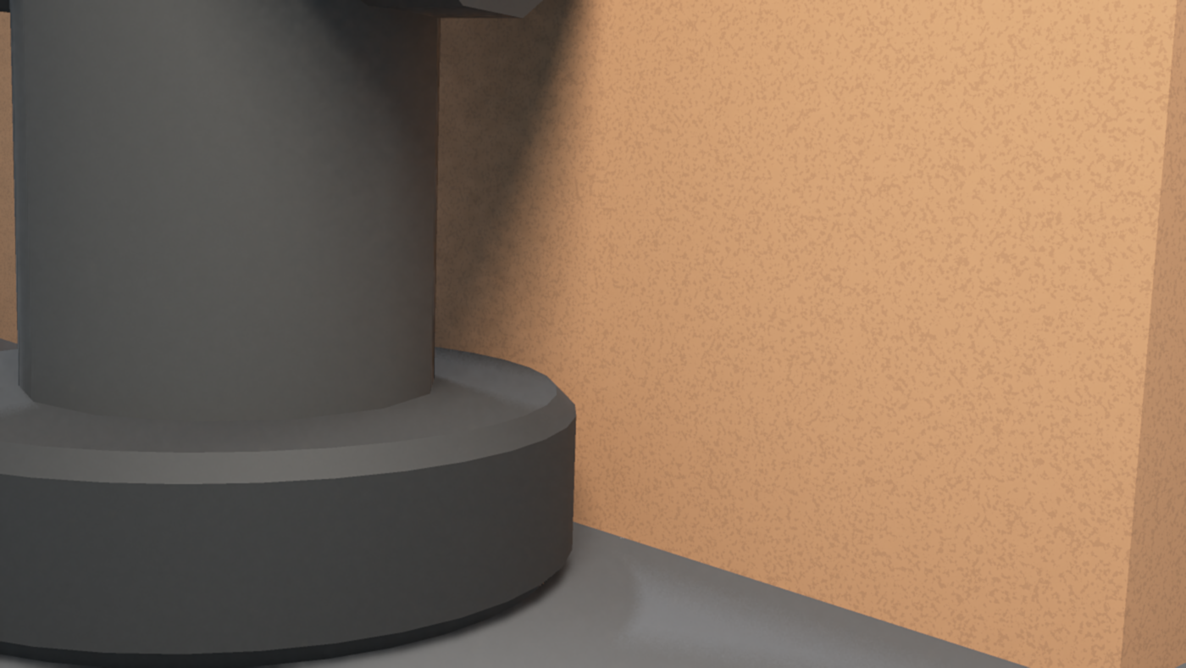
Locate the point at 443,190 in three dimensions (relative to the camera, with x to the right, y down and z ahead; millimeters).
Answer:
(-36, -35, 353)

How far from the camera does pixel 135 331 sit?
25.0cm

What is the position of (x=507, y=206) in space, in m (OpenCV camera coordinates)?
(-0.020, -0.029, 0.336)

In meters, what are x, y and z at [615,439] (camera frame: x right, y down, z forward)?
(0.005, 0.023, 0.315)

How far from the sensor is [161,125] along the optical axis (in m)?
0.245

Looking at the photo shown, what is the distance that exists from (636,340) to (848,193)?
62 millimetres

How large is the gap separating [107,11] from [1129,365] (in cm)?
17.5

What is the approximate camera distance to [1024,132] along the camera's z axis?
0.784 feet

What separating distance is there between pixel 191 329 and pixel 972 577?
0.459 ft

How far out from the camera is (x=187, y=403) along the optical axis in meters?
0.250

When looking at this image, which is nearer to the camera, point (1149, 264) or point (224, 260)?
point (1149, 264)

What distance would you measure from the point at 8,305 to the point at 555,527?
35.6 cm

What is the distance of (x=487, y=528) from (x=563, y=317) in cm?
8.3

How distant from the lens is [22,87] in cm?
26.0

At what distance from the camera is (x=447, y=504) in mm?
244

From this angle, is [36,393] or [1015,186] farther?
[36,393]

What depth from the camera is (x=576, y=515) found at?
32.6 centimetres

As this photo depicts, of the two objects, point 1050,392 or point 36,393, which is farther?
point 36,393

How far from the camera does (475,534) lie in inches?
9.82

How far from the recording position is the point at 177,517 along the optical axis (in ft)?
0.738

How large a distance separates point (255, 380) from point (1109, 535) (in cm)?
14.3
